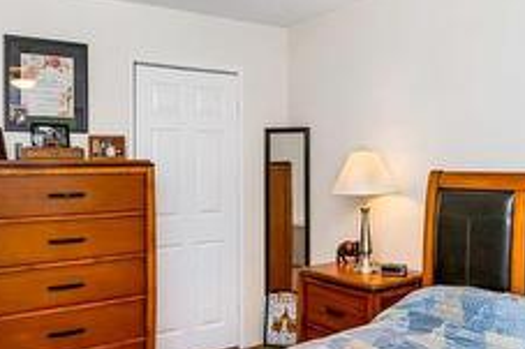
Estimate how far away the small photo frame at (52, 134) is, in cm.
344.1
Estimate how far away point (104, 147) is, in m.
3.670
